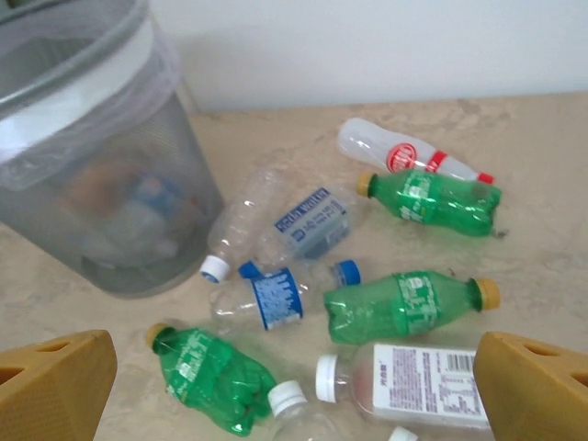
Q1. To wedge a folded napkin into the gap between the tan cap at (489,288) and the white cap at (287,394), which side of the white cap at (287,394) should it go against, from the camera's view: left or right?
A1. right

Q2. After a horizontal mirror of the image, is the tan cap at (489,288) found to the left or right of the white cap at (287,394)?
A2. left

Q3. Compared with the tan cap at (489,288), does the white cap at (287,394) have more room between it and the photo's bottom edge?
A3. no

